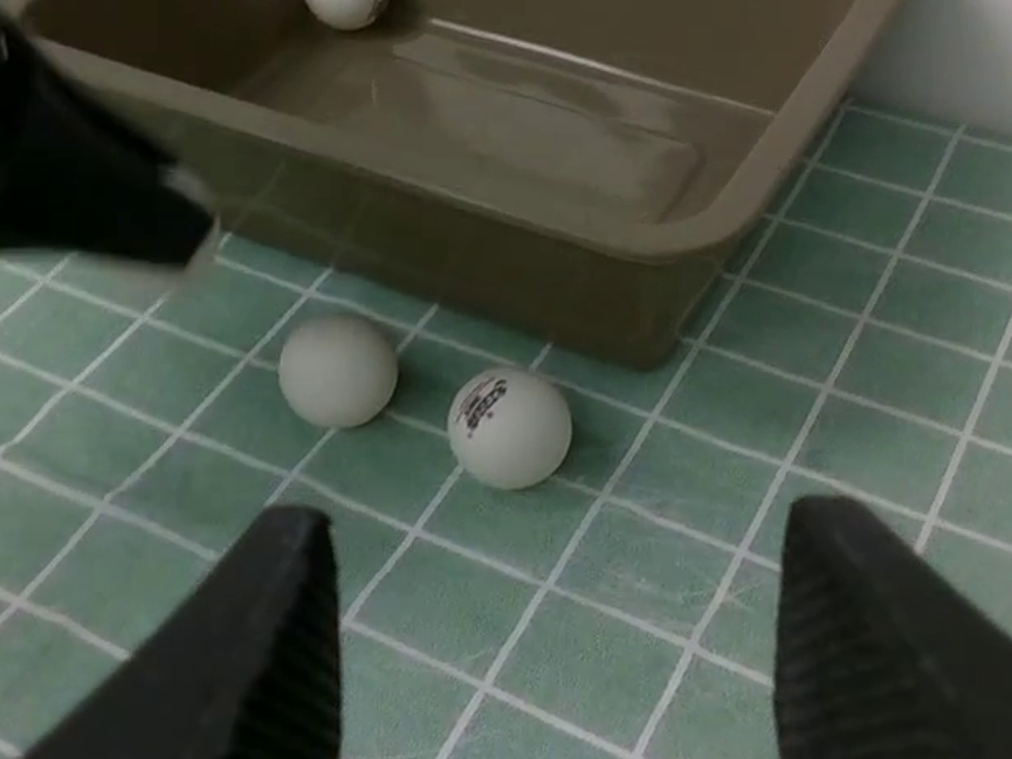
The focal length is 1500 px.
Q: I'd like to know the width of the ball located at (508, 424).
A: 0.040 m.
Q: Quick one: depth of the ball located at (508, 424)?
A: 0.476 m.
